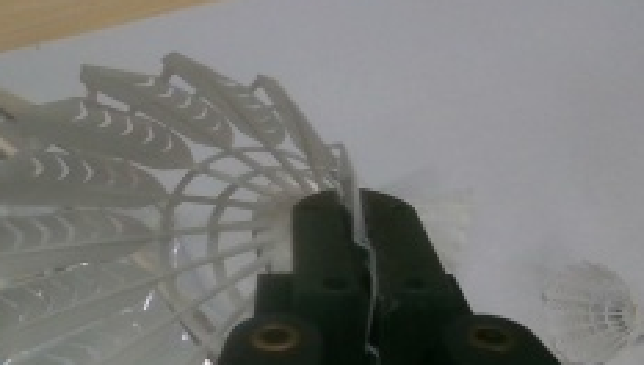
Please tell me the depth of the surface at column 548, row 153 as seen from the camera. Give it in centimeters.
46.8 cm

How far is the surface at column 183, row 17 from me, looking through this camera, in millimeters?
431 mm

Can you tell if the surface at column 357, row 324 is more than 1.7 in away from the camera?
yes

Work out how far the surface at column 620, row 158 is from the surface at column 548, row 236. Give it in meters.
0.107 m

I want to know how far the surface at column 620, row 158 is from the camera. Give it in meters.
0.486 m

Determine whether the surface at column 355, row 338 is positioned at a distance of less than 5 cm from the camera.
no

